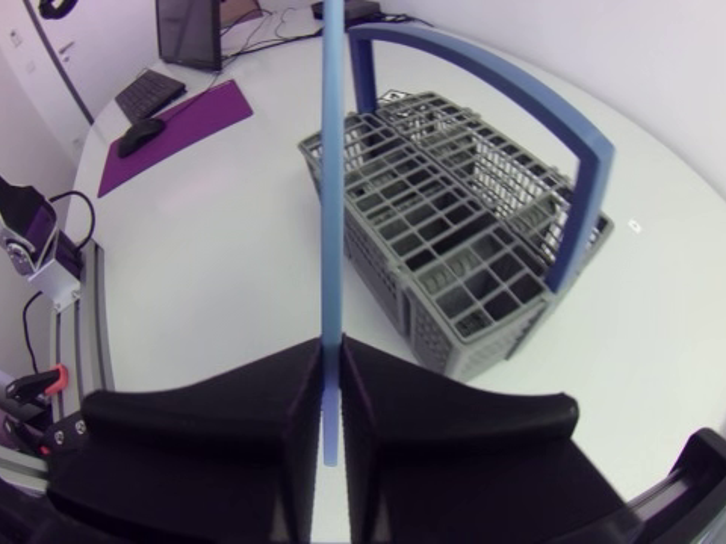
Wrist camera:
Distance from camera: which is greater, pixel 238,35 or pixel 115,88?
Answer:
Pixel 115,88 is more distant.
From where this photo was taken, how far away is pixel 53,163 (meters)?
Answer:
Somewhere near 1.530 m.
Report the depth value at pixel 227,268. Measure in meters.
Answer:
About 0.366 m from the camera.
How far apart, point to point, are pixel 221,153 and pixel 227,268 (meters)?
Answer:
0.247 m
